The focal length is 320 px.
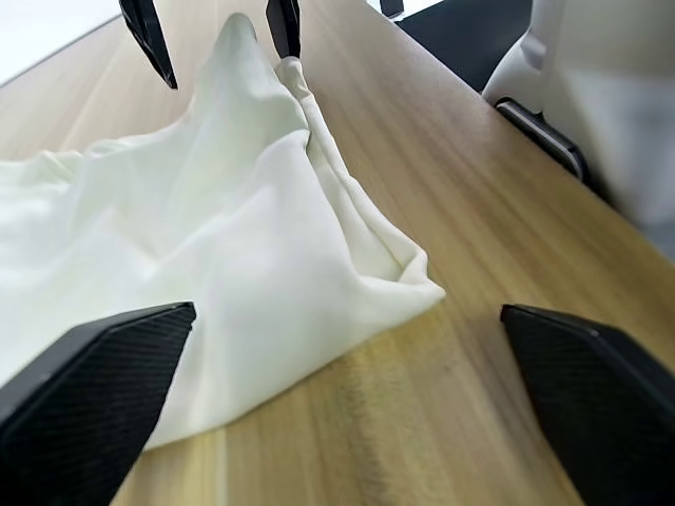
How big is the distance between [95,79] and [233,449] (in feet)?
1.558

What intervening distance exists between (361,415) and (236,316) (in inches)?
2.09

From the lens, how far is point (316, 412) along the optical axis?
0.093 meters

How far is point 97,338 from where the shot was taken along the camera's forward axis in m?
0.060

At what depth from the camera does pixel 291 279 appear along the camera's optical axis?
101 mm

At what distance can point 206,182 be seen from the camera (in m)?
0.143

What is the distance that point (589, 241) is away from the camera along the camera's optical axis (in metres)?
0.097

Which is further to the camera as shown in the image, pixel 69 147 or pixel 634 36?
pixel 69 147

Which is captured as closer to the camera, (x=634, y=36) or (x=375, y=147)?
(x=634, y=36)

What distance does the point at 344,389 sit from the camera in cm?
9.4

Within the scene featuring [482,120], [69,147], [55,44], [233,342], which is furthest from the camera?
[55,44]

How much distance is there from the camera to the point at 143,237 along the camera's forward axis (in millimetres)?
136

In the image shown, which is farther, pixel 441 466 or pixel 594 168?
pixel 594 168

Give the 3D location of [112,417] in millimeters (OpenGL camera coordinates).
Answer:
(-45, -28, -62)

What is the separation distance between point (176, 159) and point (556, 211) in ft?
0.557

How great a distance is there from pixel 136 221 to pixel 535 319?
0.157m

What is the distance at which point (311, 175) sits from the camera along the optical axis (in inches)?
4.49

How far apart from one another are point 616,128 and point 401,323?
9.0cm

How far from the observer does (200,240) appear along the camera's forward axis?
0.119 metres

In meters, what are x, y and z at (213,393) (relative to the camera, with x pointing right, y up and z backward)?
(-0.042, -0.038, -0.103)

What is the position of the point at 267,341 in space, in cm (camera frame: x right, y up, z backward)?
(-2.5, -2.2, -10.5)

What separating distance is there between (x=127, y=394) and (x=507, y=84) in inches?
6.52

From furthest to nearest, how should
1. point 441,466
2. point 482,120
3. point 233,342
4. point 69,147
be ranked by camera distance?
point 69,147
point 482,120
point 233,342
point 441,466
